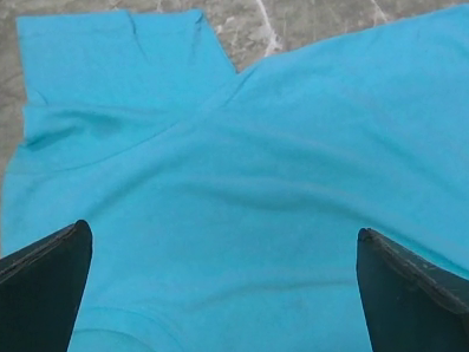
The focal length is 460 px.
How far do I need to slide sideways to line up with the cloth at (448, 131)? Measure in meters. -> right: 0.189
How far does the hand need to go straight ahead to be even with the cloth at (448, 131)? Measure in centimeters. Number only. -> 21.9
